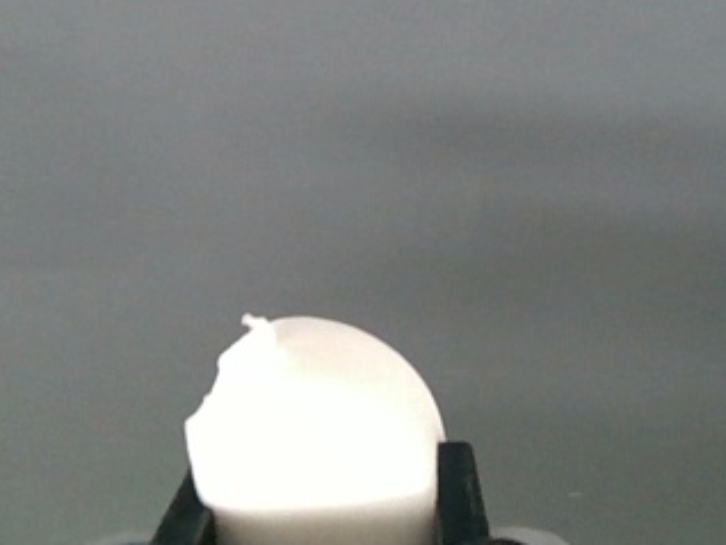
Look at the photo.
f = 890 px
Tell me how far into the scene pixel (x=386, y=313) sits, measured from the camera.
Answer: roughly 590 millimetres
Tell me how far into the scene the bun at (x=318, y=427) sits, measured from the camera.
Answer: roughly 131 millimetres
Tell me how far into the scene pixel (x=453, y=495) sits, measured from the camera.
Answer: roughly 141 millimetres
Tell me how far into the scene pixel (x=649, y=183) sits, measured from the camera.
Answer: roughly 551 millimetres
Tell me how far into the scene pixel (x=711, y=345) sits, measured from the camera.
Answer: roughly 602 millimetres
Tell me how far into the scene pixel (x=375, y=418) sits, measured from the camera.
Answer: roughly 134 millimetres
